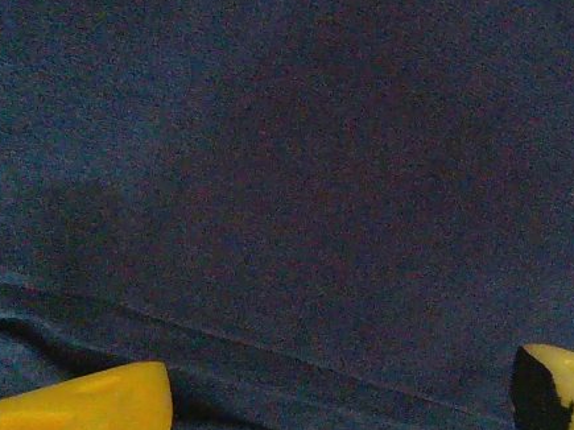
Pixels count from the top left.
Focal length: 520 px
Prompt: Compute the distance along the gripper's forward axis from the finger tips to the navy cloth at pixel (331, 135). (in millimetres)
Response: ~27 mm

